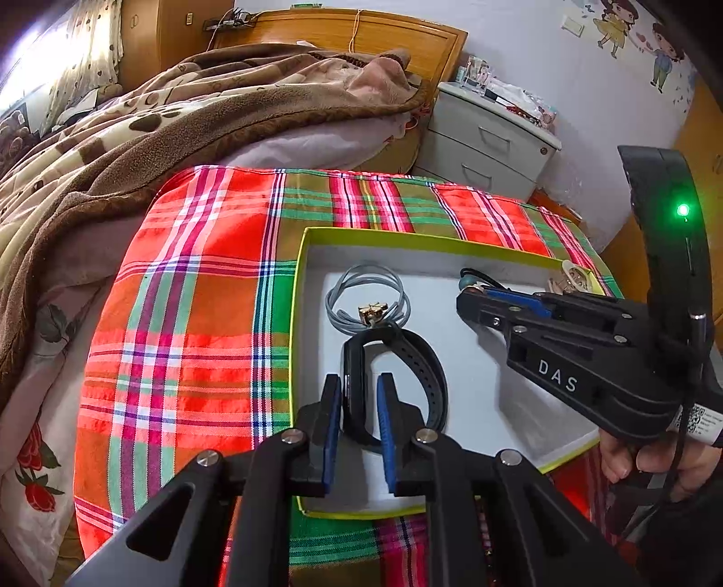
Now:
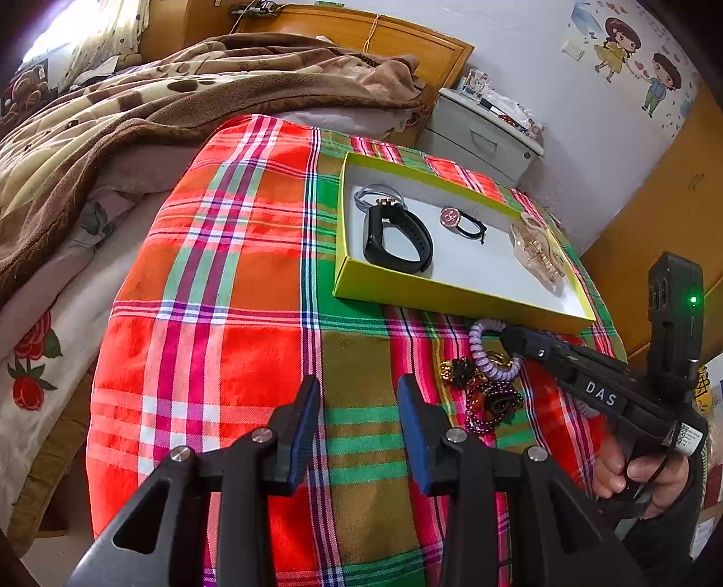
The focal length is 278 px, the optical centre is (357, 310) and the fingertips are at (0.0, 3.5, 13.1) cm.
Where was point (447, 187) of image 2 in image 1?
[467, 249]
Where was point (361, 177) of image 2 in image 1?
[336, 259]
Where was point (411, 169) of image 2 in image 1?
[414, 227]
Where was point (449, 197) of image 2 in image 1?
[470, 260]
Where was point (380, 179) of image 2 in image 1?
[366, 257]
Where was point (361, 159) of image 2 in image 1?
[331, 234]
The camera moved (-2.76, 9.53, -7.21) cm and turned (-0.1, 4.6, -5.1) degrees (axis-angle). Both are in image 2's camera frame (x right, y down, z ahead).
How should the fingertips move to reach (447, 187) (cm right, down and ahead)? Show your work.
Same point in image 1: (467, 249)
Lens distortion: too large to triangulate
Estimated depth ~ 26.3 cm
Right of the camera ~ 9.5 cm
Down from the camera ~ -13.1 cm
Offset = (right, down, depth) - fingertips = (9.5, -13.1, 26.3) - (0.0, 3.5, 13.1) = (9.5, -16.6, 13.2) cm
Between the fingers? no
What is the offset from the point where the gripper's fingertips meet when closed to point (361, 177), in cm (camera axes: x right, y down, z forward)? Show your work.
Same point in image 1: (336, 259)
Lens distortion: too large to triangulate
Estimated depth ~ 24.9 cm
Right of the camera ~ 0.4 cm
Down from the camera ~ -13.0 cm
Offset = (right, down, depth) - fingertips = (0.4, -13.0, 24.9) - (0.0, 3.5, 13.1) = (0.4, -16.5, 11.8) cm
Between the fingers? no
